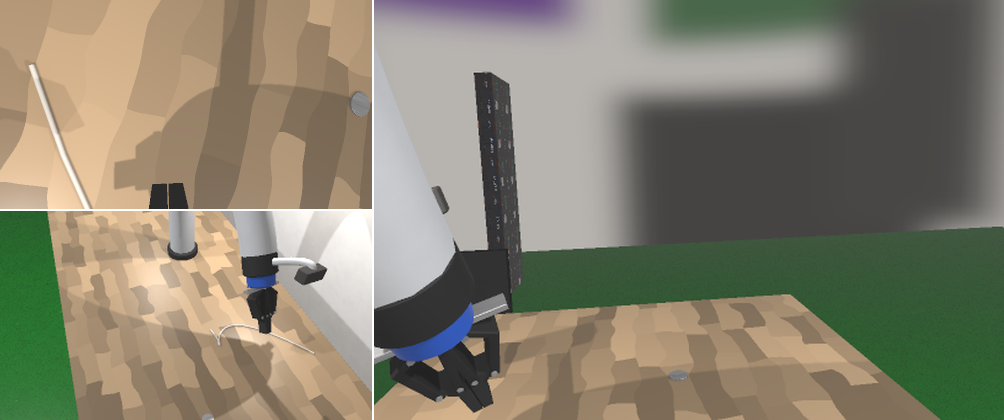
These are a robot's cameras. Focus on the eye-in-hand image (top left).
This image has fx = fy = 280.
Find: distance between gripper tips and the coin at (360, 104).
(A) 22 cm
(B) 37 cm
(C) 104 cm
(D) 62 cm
A
